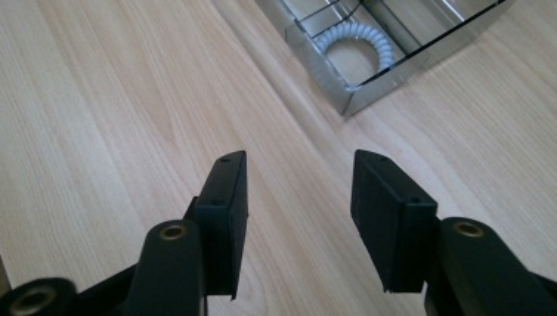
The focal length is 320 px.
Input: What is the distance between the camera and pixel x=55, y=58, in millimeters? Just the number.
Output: 220
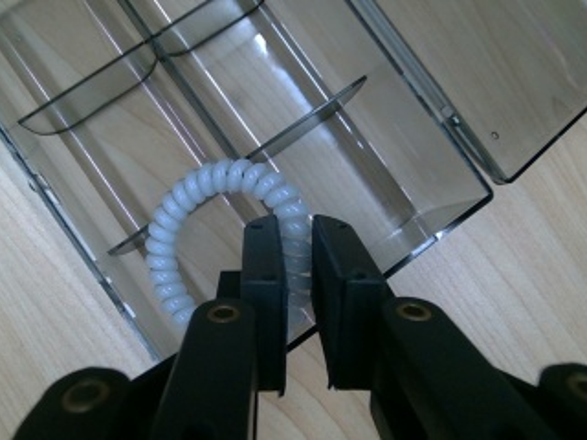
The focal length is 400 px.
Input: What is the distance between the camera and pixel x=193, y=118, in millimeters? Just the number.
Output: 172
